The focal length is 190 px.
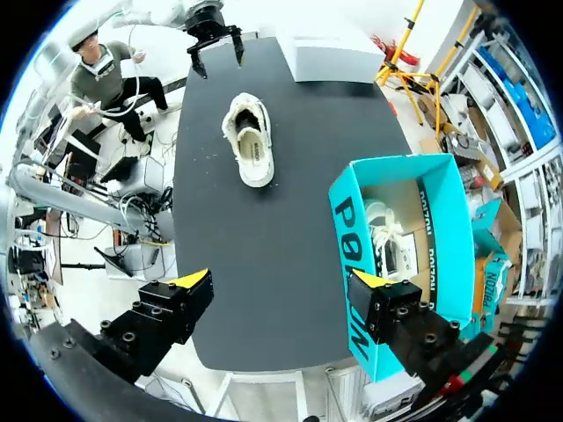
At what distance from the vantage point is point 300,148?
1.443 ft

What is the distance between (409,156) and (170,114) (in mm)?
1862

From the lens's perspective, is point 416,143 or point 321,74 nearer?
point 321,74

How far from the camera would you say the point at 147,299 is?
2.44 inches

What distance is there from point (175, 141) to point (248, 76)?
1.099m

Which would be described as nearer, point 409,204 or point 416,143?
point 409,204

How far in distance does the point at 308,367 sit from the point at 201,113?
2.479 ft

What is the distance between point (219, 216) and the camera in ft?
1.334

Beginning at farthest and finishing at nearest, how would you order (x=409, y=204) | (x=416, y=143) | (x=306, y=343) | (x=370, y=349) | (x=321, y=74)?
(x=416, y=143) → (x=321, y=74) → (x=409, y=204) → (x=306, y=343) → (x=370, y=349)

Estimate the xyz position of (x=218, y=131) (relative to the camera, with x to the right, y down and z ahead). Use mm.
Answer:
(-172, -210, 453)

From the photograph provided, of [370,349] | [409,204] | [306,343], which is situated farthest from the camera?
[409,204]

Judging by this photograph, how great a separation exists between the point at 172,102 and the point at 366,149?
1845mm

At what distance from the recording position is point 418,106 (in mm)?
1441

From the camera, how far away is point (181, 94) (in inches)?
55.47

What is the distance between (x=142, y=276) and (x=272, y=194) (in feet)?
3.057

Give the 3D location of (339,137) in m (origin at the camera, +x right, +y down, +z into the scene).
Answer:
(0.151, -0.188, 0.447)

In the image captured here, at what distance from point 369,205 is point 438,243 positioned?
0.779ft

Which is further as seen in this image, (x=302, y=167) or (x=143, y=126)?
(x=143, y=126)

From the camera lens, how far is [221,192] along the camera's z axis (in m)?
0.418

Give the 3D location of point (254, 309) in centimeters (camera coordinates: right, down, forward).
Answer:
(-6.0, 22.4, 36.4)

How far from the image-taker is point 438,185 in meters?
0.332

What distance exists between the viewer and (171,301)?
61 mm

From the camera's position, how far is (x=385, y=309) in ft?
0.200
